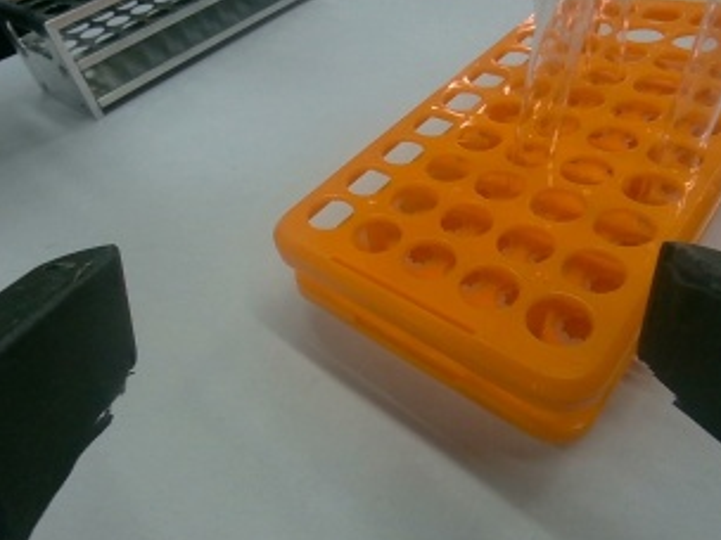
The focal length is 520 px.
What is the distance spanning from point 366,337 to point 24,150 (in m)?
0.312

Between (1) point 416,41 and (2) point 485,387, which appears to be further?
(1) point 416,41

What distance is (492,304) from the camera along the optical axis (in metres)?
0.160

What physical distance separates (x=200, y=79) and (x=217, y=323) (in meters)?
0.254

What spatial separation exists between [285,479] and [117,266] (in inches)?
4.78

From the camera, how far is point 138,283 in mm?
255

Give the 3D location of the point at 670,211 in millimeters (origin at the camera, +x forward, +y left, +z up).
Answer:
(168, -100, 19)

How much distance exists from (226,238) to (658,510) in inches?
8.43

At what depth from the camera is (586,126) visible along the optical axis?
20.7 centimetres

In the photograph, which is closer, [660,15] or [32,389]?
[32,389]

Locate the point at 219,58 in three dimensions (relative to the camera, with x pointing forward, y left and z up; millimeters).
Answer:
(426, 118, 178)

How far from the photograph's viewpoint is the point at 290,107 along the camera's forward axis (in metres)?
0.352

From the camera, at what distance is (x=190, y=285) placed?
9.78 inches

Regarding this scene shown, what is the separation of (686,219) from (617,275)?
34 millimetres

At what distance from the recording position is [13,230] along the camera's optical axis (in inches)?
11.81

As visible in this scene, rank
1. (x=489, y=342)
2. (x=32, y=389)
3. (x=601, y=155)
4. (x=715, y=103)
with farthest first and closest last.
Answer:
(x=601, y=155) > (x=715, y=103) > (x=489, y=342) > (x=32, y=389)

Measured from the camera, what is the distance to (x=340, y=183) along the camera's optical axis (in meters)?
0.205

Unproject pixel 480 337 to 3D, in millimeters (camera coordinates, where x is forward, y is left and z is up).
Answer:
(148, -34, -19)

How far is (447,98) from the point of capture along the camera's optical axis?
237 mm

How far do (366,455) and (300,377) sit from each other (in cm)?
4.2

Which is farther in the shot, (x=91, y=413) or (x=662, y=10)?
(x=662, y=10)

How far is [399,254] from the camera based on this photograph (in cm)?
17.3

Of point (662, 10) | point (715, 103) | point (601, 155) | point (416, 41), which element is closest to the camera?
point (715, 103)
